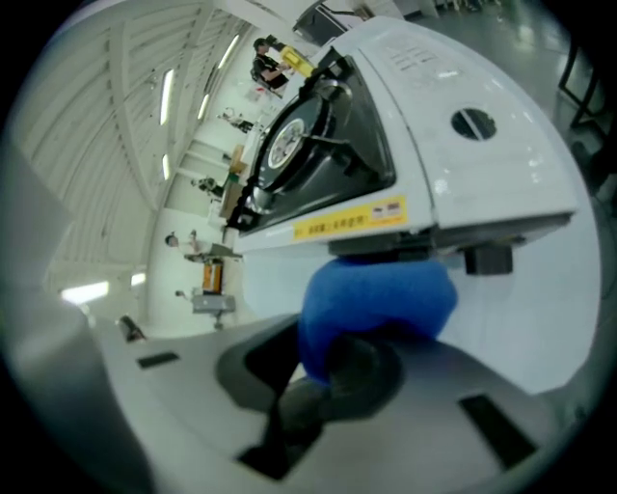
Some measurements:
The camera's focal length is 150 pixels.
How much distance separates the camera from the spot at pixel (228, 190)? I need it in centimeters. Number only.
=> 287.2
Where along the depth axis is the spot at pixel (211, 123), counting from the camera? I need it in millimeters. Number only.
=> 4256
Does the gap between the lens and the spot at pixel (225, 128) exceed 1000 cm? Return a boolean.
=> False
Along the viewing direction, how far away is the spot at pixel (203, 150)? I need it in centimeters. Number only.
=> 450.1
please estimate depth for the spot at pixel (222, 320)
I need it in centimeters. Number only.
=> 387.8
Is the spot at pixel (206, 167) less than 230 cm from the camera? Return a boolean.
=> False
